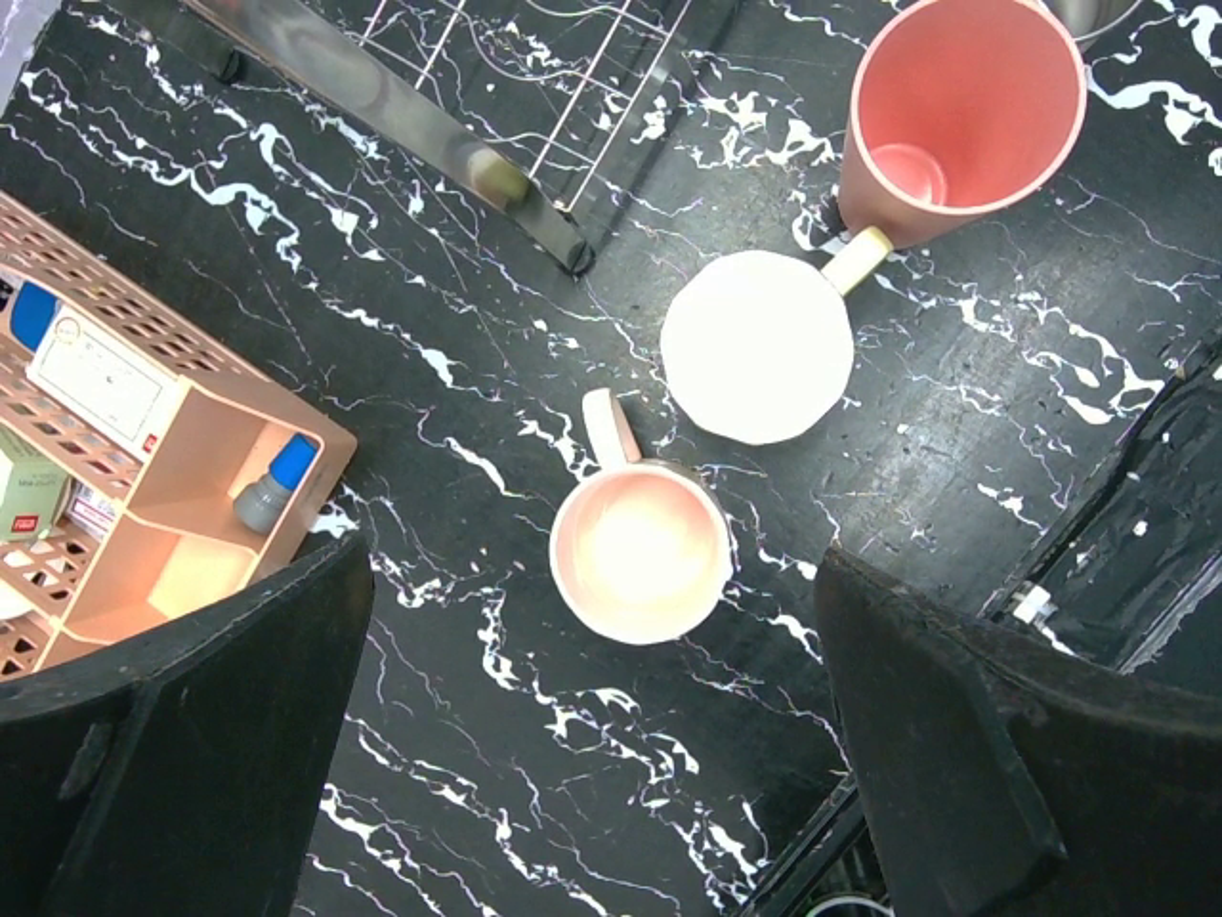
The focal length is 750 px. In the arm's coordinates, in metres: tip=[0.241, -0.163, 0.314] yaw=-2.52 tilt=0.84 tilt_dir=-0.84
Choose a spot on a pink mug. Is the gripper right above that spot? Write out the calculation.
Pink mug: at (642, 558)
Spot straight below the gripper: (660, 476)
Offset right in the image ≈ -0.011 m
Offset up in the image ≈ -0.050 m
Image right, in the arm's axes = (cos(yaw), sin(yaw)) = (cos(-2.52), sin(-2.52)) = (-0.813, -0.582)
Image up, in the arm's axes = (-sin(yaw), cos(yaw)) = (0.582, -0.813)
Move = offset right × image right + offset up × image up = -0.011 × (-0.813, -0.582) + (-0.050) × (0.582, -0.813) = (-0.020, 0.047) m
Goal = tip + move = (0.241, -0.163) + (-0.020, 0.047) = (0.221, -0.116) m
Length of the move = √((-0.020)² + 0.047²) = 0.051 m
Lined up (within 0.02 m)? 0.051 ≥ 0.02, so no
